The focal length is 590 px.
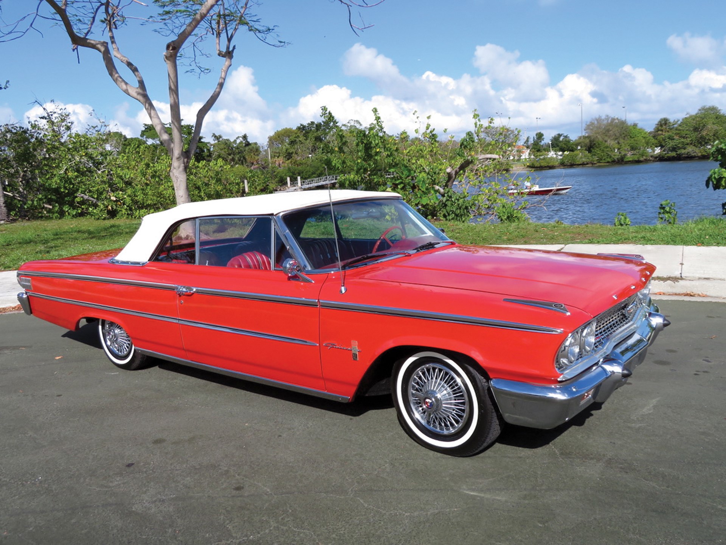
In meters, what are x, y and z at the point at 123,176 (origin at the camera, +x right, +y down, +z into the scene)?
(-9.41, -3.76, 23.19)

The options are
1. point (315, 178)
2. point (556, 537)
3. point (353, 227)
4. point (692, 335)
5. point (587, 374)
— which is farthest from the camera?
point (315, 178)

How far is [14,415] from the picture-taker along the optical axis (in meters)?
4.57

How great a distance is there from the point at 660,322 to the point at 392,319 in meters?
1.94

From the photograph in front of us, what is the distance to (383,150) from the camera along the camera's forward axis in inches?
579

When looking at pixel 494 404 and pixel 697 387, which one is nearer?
pixel 494 404

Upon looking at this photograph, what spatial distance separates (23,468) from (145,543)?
134cm

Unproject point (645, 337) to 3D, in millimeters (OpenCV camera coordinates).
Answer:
(1803, 414, 3777)

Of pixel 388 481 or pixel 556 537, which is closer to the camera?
pixel 556 537

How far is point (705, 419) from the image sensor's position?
3.85 m

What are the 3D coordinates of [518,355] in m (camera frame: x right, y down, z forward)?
(0.82, 0.43, 3.10)

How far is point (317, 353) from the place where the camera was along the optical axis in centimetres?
387

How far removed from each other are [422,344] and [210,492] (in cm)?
144

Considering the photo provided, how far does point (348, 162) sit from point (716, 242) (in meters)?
8.59

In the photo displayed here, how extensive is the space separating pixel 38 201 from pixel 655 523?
1000 inches

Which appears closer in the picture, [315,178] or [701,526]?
[701,526]

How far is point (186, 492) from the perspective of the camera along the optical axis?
329cm

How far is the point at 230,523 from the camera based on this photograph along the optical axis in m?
2.97

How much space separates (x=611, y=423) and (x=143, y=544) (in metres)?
2.88

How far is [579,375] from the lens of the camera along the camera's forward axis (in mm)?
3158

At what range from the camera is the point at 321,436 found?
154 inches

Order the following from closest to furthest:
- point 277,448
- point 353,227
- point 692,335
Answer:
point 277,448
point 353,227
point 692,335

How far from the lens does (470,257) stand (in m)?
4.18
